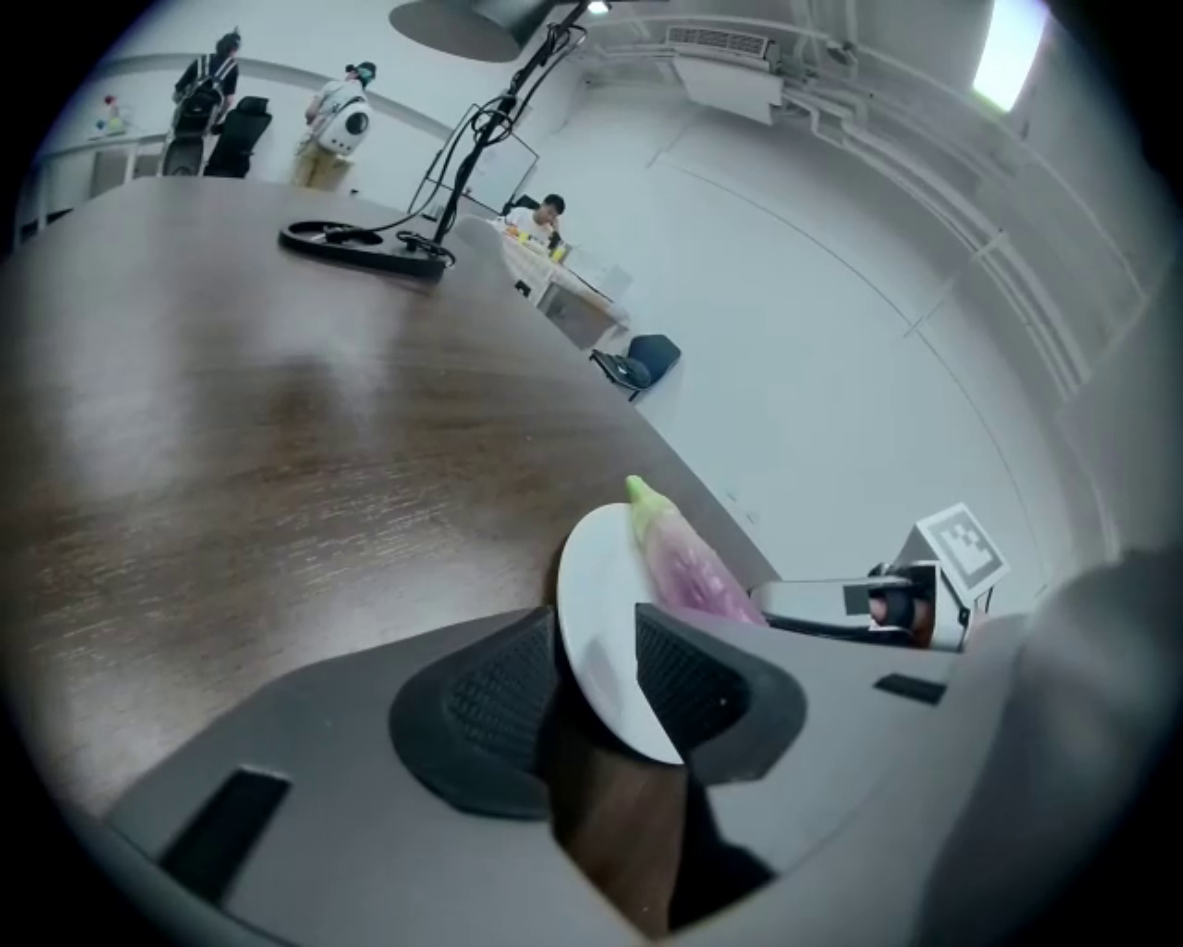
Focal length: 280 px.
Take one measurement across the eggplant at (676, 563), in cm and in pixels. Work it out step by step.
Real size ≈ 3.4 cm
Endpoints: (652, 582), (704, 543)
Size in the image = √((704 - 652)² + (582 - 543)²) = 65 px
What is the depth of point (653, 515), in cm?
15.1
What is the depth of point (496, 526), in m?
0.132
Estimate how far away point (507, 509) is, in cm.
14.3
